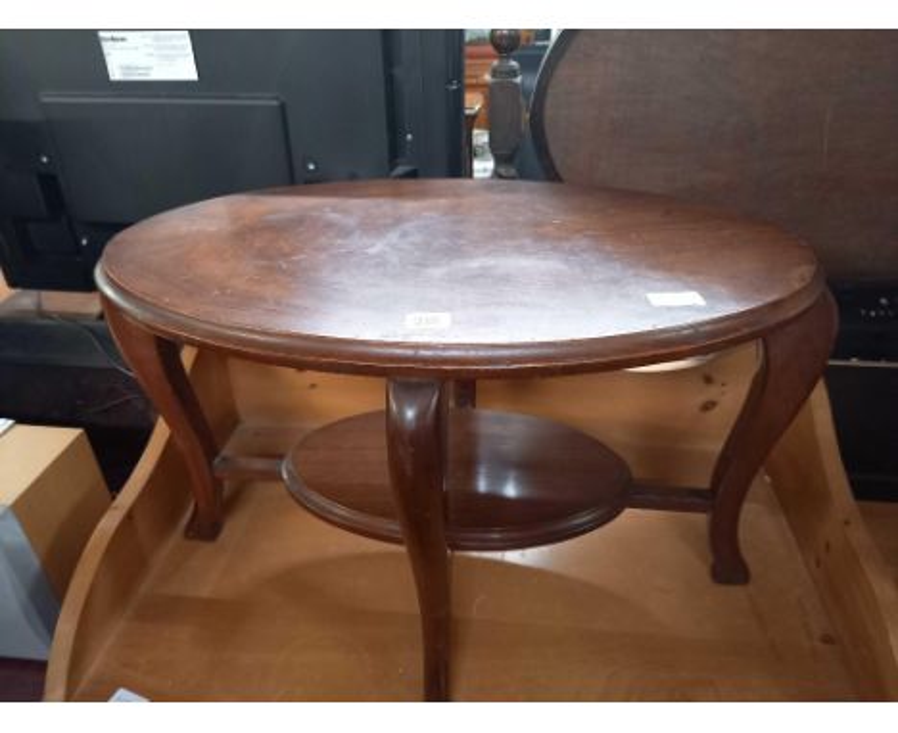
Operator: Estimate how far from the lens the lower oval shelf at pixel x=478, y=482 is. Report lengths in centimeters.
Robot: 119.7
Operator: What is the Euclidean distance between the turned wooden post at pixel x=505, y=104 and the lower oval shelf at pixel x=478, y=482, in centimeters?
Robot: 65.7
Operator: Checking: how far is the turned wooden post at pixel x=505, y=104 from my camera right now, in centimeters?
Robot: 143.3
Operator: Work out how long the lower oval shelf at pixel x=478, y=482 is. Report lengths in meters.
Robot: 0.495
